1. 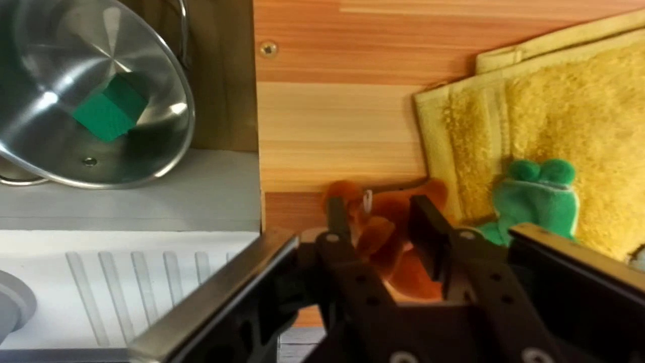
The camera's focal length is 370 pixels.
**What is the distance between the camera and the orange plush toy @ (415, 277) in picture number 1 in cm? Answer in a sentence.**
It's roughly 16.5cm from the lens.

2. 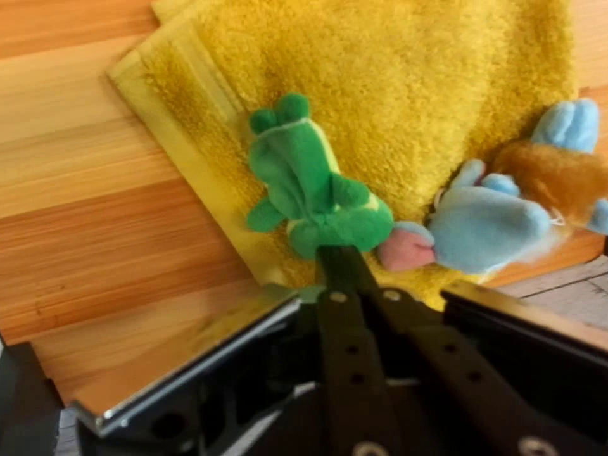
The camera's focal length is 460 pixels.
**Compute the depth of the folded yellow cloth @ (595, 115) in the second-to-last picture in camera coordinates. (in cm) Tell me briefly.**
About 17.4cm.

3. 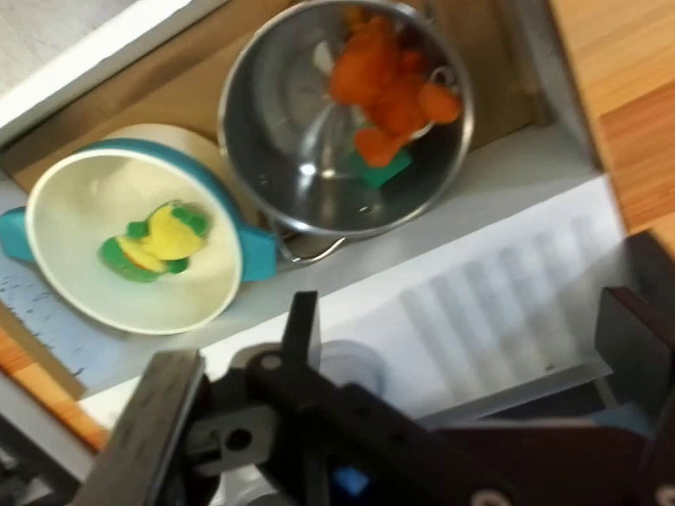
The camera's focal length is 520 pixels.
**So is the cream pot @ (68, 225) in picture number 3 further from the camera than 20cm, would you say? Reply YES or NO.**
YES

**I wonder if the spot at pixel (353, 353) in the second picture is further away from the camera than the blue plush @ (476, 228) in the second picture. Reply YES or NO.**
NO

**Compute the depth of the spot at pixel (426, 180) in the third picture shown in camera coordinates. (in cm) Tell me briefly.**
29.4cm or so.

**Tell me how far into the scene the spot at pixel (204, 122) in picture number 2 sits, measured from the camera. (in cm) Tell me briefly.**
Approximately 18.8cm.

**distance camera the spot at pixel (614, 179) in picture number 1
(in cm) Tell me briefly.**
18.6cm.

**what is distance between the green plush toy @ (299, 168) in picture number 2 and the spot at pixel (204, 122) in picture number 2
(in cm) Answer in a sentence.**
My estimate is 4.5cm.

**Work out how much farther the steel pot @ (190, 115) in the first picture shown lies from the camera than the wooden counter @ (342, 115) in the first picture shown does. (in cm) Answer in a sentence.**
The steel pot @ (190, 115) in the first picture shown is farther by 3.7cm.

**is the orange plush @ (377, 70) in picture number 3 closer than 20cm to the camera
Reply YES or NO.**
NO

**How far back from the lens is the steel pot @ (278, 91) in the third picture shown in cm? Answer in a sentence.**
The steel pot @ (278, 91) in the third picture shown sits about 30.2cm away.

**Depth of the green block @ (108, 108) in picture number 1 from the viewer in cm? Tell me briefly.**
Looks like 23.2cm.

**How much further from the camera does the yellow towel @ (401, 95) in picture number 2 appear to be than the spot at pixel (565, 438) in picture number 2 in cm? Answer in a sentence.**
I'd say 11.9cm.

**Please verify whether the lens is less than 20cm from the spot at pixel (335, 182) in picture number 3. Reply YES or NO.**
NO

